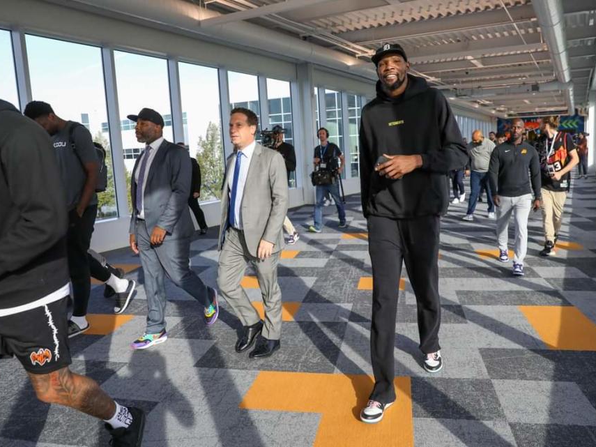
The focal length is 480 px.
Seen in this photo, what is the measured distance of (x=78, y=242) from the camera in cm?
404

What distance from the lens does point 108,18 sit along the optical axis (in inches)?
325

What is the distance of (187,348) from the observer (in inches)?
148

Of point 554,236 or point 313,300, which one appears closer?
point 313,300

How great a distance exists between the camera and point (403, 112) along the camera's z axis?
2619 millimetres

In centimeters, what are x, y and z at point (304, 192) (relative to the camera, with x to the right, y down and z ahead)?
(21, -93, 1442)

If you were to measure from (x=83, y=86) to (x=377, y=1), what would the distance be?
5441 millimetres

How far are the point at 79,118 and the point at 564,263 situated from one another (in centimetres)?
776

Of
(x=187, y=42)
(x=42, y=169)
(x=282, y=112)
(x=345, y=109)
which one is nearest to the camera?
(x=42, y=169)

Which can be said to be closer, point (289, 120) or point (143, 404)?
point (143, 404)

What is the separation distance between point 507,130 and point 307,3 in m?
3.70

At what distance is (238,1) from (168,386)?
7.23m

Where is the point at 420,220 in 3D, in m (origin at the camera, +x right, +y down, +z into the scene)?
(0.68, -0.02, 2.66)

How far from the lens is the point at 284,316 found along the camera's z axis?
4444mm

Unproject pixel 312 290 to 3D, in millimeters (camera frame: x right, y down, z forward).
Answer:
(161, 736, 5256)

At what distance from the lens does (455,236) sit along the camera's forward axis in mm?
8167

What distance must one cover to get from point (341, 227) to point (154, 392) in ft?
22.4

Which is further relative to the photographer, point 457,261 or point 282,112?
point 282,112

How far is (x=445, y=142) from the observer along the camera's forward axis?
2603 mm

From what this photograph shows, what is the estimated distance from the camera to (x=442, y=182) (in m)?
2.68

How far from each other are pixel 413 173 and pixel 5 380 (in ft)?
10.1

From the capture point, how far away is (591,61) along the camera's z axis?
55.2 feet

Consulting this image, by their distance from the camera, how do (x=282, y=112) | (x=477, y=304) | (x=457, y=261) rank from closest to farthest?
(x=477, y=304), (x=457, y=261), (x=282, y=112)
